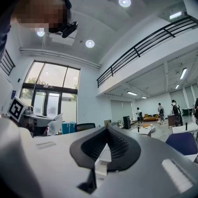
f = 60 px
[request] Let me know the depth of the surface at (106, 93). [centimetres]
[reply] 422.0 cm
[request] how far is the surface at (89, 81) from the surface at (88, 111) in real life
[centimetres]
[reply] 193.3 cm
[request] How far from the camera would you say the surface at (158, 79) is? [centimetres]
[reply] 199.0 cm
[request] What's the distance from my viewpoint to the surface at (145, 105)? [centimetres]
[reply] 507.6 cm
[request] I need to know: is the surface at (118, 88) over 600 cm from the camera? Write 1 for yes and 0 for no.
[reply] 0
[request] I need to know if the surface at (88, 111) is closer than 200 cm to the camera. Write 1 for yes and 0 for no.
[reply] 0
